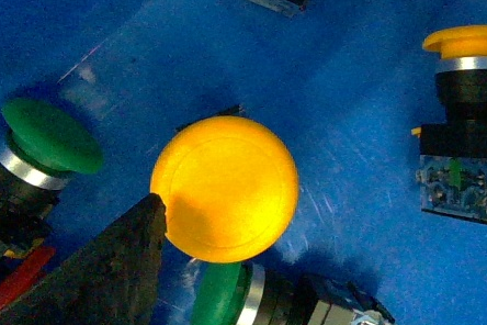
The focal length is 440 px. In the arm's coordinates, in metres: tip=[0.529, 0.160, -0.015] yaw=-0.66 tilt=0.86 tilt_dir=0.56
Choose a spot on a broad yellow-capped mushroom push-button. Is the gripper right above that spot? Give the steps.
Broad yellow-capped mushroom push-button: pixel (224, 187)
Where the gripper would land: (308, 203)
Offset right in the picture ≈ -0.022 m
Offset up in the picture ≈ 0.003 m
Picture right, in the arm's axes = (cos(yaw), sin(yaw)) = (cos(-0.66), sin(-0.66)) = (0.790, -0.613)
Picture up, in the arm's axes = (-sin(yaw), cos(yaw)) = (0.613, 0.790)
Move = offset right * picture right + offset up * picture up = -0.022 * (0.790, -0.613) + 0.003 * (0.613, 0.790) = (-0.016, 0.016) m
Goal = tip + move = (0.529, 0.160) + (-0.016, 0.016) = (0.513, 0.176) m
Distance to move = sqrt((-0.016)^2 + 0.016^2) = 0.023 m
Lined up (within 0.02 m)? 0.023 >= 0.02, so no
